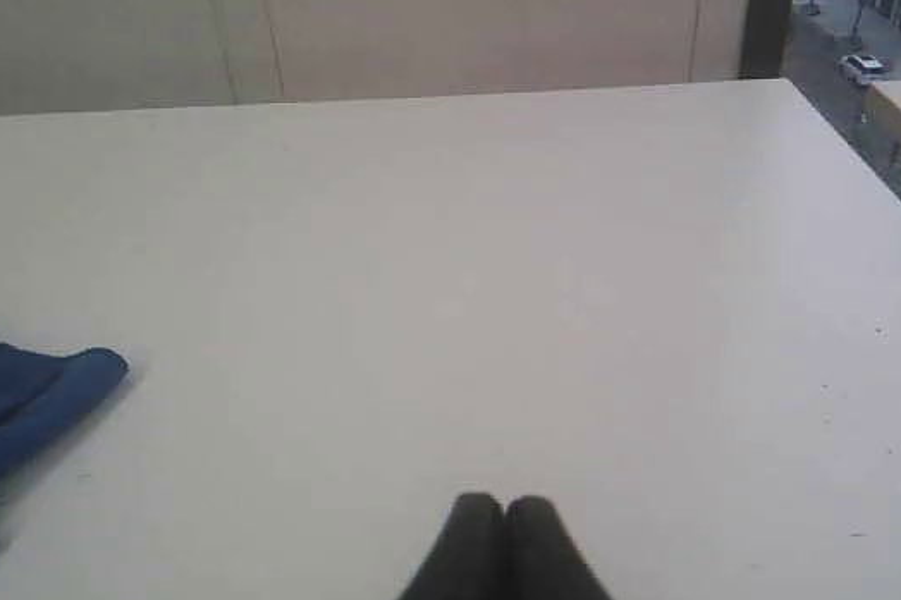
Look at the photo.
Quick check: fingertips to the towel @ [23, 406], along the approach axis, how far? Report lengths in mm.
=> 245 mm
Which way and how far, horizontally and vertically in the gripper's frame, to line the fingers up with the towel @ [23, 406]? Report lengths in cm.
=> left: 20.9 cm, then down: 9.0 cm
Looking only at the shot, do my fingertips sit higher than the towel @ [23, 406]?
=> no
